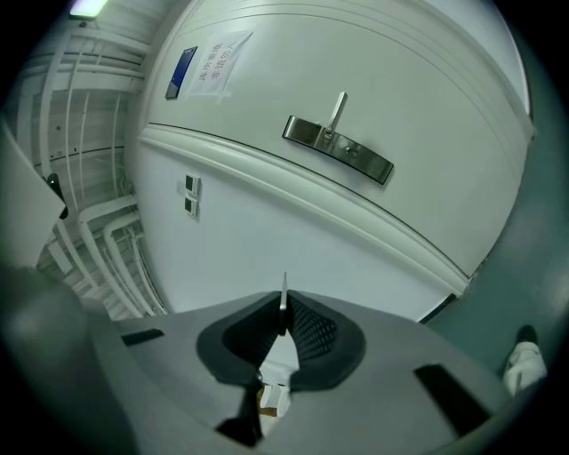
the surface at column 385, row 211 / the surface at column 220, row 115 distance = 65cm
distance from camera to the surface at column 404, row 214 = 34cm
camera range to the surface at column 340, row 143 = 32cm
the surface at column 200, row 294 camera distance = 92cm
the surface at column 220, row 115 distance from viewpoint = 37cm
